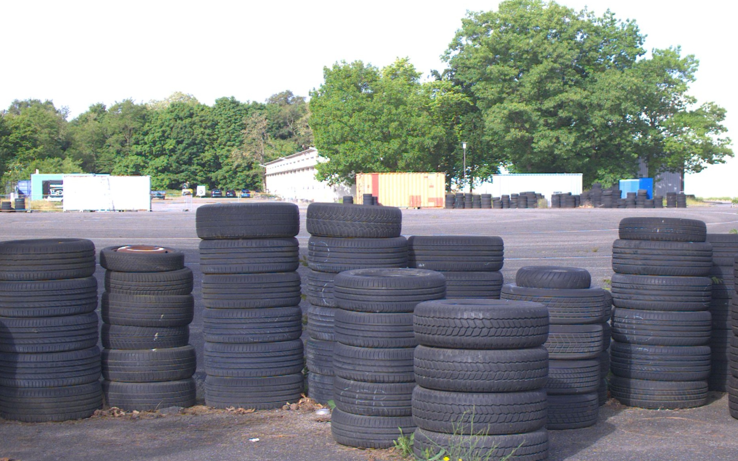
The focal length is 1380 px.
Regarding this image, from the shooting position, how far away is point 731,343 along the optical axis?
30.7 ft

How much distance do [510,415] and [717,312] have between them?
2.70 meters

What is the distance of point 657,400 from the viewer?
8724 millimetres

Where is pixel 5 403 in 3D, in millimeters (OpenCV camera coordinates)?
(-2247, 1058, 8529)

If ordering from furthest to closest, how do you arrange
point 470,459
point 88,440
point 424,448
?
1. point 88,440
2. point 424,448
3. point 470,459

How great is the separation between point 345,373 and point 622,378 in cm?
189

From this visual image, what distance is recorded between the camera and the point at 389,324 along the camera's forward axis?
737 cm

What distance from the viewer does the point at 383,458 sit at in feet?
24.2

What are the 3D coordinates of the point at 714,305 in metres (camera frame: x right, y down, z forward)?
(2.18, 0.47, 8.74)

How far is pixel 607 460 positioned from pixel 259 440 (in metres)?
1.99

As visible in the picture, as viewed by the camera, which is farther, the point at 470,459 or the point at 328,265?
the point at 328,265

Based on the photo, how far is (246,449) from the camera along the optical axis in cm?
762

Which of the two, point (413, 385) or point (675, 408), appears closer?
point (413, 385)

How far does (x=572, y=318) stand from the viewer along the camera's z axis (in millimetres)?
7965

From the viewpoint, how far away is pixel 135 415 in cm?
866

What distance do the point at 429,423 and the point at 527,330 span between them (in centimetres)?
66

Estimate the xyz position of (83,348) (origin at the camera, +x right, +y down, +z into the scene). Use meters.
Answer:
(-1.75, 0.72, 8.48)

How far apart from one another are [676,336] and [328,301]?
2211 millimetres

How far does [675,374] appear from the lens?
8.69 metres

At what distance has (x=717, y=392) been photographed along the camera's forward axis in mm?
8902

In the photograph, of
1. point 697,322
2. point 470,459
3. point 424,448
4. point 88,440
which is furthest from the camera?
point 697,322

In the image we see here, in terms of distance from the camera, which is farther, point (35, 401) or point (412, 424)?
point (35, 401)

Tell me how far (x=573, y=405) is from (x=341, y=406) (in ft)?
4.68
